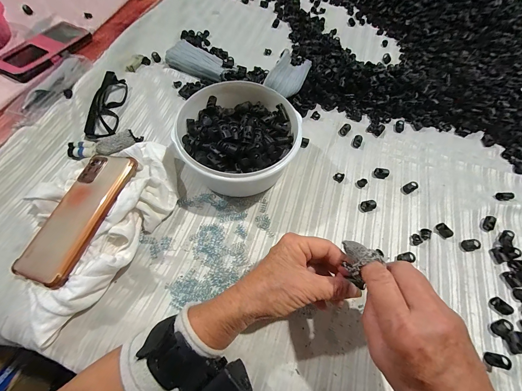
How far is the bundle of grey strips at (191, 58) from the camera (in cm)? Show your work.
Edge pixels: (168, 49), (222, 72)
True size parallel to the image plane ≈ 11.1 cm
Size in the image = sqrt((222 - 168)^2 + (72 - 49)^2) = 59 px
Focal length ≈ 240 px
Depth = focal length * true size / size in the image = 240 * 11.1 / 59 = 45.2 cm
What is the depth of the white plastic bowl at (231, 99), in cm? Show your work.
Edge pixels: (171, 138), (301, 138)
True size parallel to the image plane ≈ 18.4 cm
Size in the image = 301 - 171 = 130 px
Depth = focal length * true size / size in the image = 240 * 18.4 / 130 = 34.0 cm
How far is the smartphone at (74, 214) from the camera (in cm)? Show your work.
Edge pixels: (125, 157), (33, 281)
True size parallel to the image plane ≈ 18.4 cm
Size in the image = sqrt((125 - 33)^2 + (281 - 157)^2) = 154 px
Depth = focal length * true size / size in the image = 240 * 18.4 / 154 = 28.7 cm
